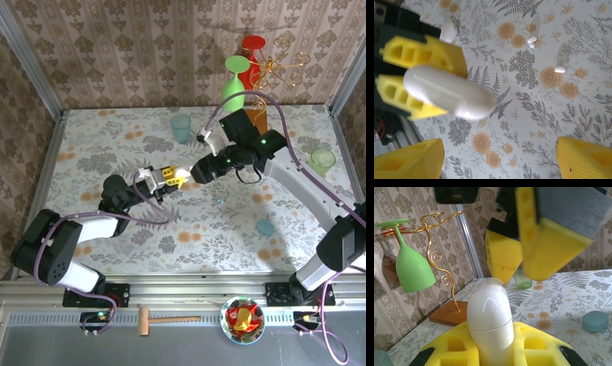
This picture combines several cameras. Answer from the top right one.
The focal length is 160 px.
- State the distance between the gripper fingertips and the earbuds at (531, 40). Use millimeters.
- Distance from the claw tips to the earbuds at (531, 40) is estimated at 273 millimeters.
